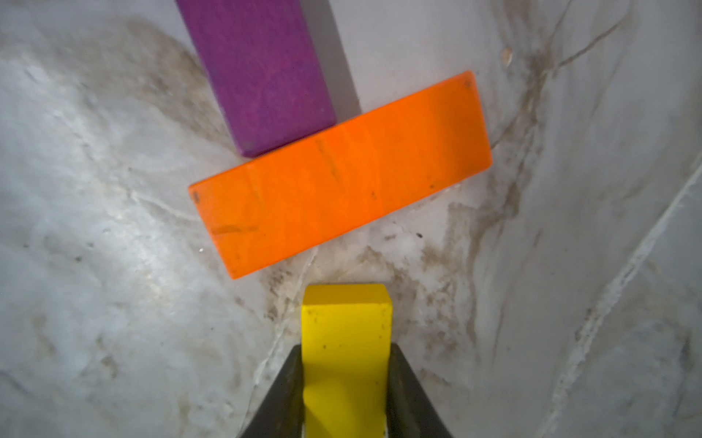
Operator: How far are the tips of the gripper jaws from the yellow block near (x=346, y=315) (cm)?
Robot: 2.6
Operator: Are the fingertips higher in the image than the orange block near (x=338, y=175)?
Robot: no
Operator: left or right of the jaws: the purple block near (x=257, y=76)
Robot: left
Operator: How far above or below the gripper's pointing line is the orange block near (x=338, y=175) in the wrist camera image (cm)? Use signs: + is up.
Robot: 6.6
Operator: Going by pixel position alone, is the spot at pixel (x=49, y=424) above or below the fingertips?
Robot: below
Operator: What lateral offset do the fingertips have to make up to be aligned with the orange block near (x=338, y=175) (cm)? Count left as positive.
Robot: 0.3
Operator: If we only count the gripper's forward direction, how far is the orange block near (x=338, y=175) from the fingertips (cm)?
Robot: 0.7
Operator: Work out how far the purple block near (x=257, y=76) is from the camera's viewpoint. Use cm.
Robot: 6.4
